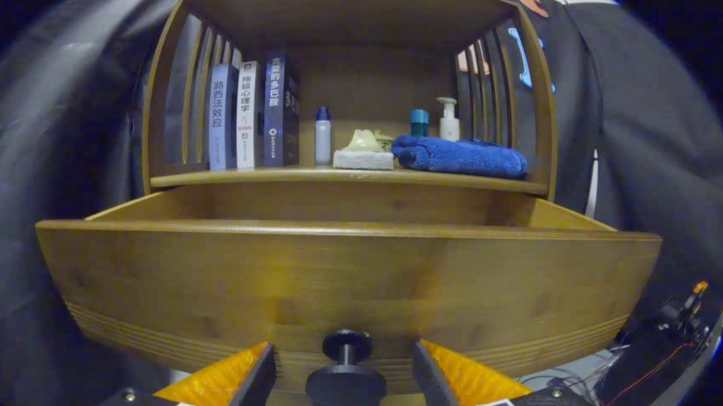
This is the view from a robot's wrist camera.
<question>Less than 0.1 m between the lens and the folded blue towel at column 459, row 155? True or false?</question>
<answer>False.</answer>
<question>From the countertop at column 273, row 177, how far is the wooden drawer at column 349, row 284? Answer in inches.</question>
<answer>8.8 in.</answer>
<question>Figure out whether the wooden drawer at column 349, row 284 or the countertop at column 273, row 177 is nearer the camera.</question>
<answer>The wooden drawer.</answer>
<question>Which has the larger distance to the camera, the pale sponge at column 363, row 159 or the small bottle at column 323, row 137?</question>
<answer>The small bottle.</answer>
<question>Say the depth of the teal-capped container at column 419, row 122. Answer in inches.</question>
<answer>21.9 in.</answer>
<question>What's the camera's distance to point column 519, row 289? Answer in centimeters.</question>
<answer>13.0 cm.</answer>
